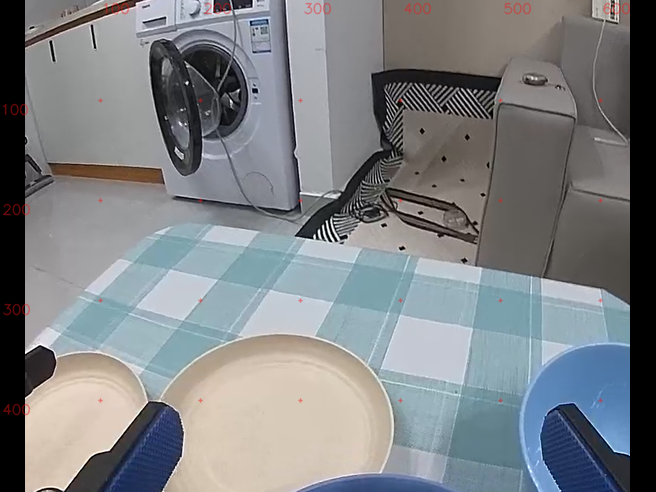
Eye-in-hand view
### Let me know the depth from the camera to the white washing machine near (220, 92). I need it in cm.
139.4

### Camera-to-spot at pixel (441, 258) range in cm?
130.7

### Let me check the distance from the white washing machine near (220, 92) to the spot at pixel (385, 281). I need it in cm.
114.8

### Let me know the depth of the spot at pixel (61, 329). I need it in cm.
46.4

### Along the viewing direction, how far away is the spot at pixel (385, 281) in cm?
49.4

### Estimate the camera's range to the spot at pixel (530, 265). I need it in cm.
104.0

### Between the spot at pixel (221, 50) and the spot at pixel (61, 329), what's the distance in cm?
112.5

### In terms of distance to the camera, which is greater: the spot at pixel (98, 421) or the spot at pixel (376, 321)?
spot at pixel (376, 321)

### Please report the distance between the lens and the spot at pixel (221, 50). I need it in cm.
131.1

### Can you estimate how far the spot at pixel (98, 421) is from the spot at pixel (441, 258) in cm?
112.4

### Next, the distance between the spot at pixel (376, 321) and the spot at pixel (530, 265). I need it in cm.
76.3

